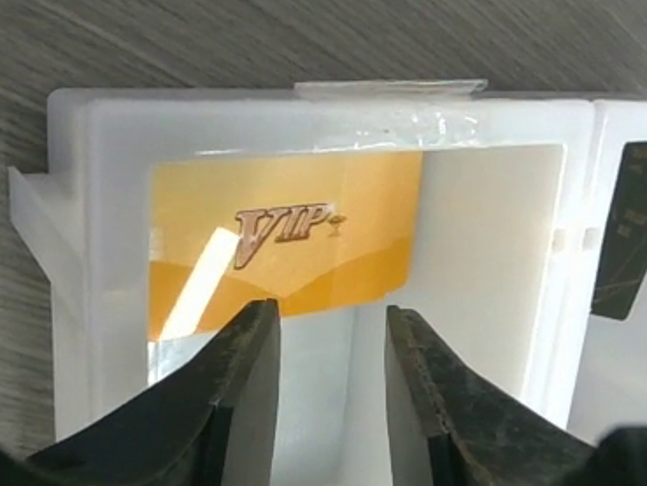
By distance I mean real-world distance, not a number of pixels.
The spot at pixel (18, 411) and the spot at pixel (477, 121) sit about 15 cm from each other.
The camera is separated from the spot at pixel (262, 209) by 19 cm.
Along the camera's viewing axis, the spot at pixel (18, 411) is 21 cm out.
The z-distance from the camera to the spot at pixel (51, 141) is 19 cm.
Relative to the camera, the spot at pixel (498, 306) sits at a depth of 20 cm.
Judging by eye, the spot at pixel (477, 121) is 16 cm from the camera.
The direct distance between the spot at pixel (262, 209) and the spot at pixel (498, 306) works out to 7 cm.
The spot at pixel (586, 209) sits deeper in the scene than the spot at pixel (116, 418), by 10 cm.
